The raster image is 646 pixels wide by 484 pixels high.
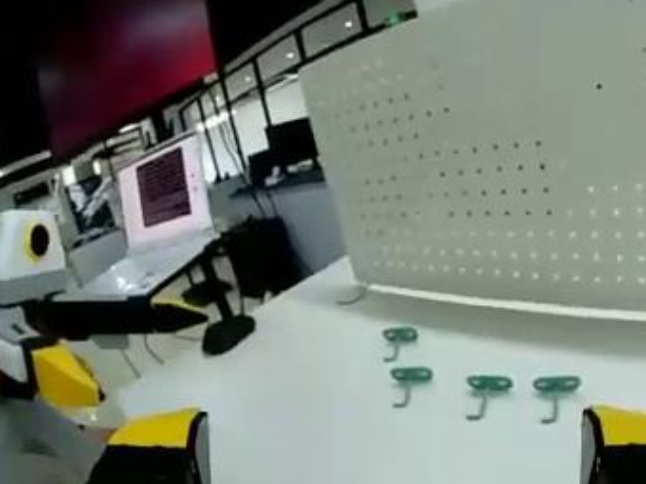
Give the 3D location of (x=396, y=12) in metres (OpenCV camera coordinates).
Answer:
(0.637, -2.257, 3.436)

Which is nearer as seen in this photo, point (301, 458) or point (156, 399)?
point (301, 458)

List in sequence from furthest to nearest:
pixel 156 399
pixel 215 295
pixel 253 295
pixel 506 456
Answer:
pixel 253 295
pixel 215 295
pixel 156 399
pixel 506 456

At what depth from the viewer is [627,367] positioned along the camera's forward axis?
28.0cm

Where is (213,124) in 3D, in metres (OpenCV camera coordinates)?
(-1.781, -1.826, 6.040)

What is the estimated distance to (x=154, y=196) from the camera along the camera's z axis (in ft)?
3.056

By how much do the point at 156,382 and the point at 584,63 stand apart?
26.63 inches

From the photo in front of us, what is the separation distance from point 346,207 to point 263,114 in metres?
5.231

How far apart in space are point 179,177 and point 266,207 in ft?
6.543

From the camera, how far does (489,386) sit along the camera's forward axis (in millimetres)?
333

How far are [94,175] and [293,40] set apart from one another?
3.375m

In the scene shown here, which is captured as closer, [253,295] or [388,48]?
[388,48]

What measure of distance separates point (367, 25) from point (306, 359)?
159.95 inches

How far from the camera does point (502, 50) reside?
0.345 meters

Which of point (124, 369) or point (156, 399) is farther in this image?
point (124, 369)

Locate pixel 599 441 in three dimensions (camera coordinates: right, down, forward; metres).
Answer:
(0.058, 0.045, 0.065)

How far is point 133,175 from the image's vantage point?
0.960 m

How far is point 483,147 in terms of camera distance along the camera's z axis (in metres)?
0.409

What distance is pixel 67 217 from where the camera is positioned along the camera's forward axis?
501.1cm

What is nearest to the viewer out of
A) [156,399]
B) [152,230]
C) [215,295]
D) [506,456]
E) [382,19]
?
[506,456]

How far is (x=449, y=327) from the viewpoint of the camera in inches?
18.49

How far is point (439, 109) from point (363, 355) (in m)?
0.307

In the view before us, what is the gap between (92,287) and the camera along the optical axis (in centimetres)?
83.8
